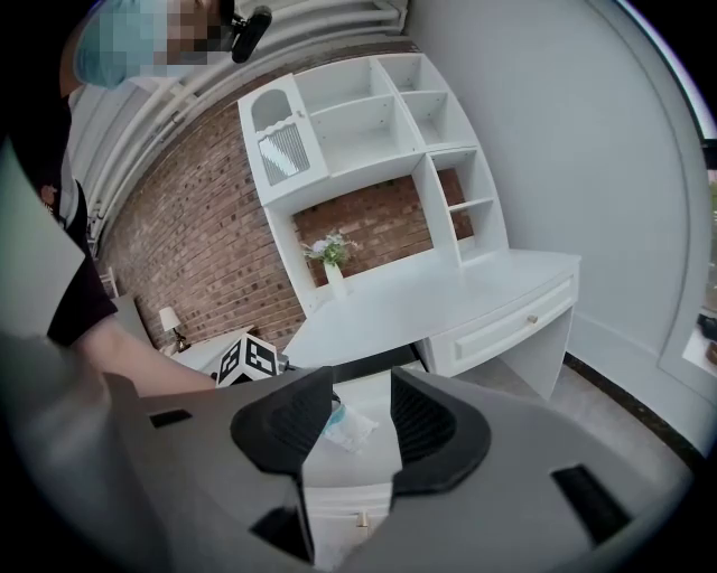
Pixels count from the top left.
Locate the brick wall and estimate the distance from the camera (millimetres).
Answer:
column 370, row 218, 950 mm
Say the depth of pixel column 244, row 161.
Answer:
In camera coordinates, pixel column 244, row 161 has a depth of 861 mm.
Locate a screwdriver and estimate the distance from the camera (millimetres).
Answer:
I'd need a view that shows the screwdriver, and this one doesn't.
